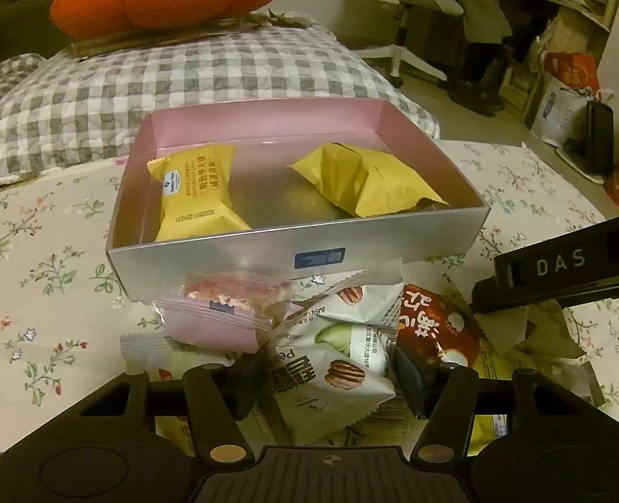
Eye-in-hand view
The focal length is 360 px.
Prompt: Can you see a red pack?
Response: yes

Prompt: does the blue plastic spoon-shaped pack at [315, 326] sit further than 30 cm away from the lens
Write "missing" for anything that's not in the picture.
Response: missing

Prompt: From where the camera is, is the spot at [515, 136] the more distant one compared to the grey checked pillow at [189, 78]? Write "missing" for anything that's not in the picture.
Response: yes

